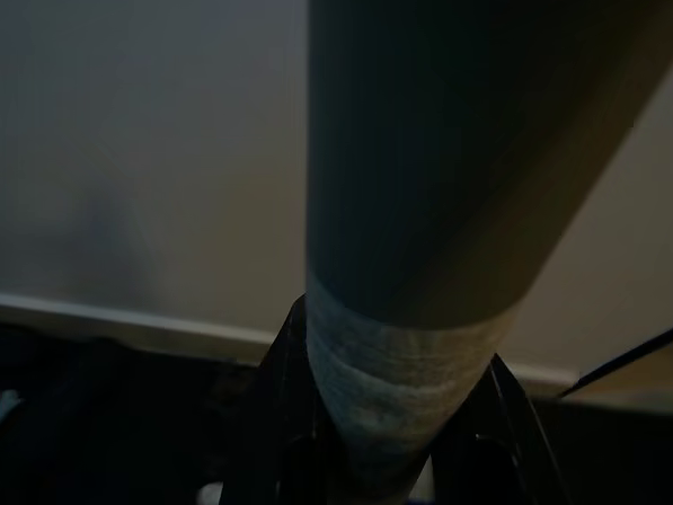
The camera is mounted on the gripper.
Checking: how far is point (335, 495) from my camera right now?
Approximately 7.6 cm.
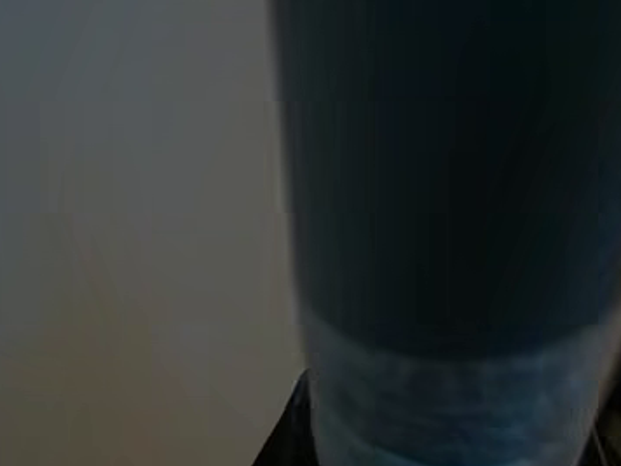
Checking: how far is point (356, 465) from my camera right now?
Approximately 6.0 cm.
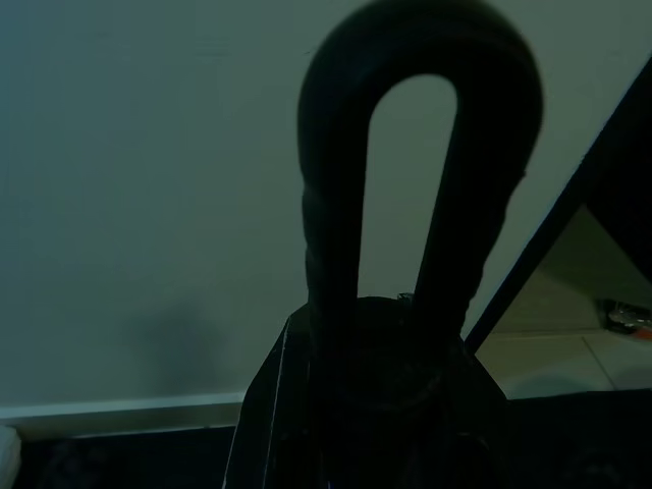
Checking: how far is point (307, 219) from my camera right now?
Approximately 6.0 cm.
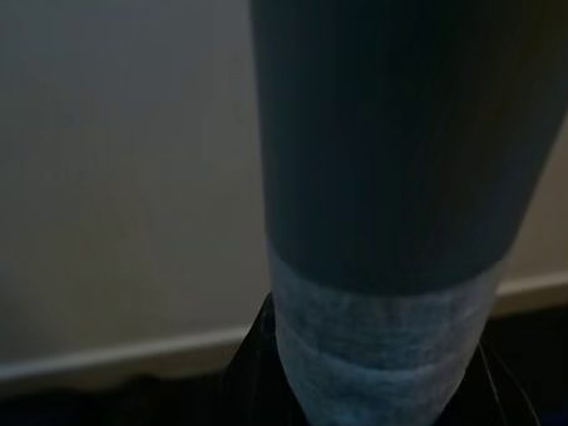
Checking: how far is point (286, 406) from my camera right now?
Approximately 6.4 cm.
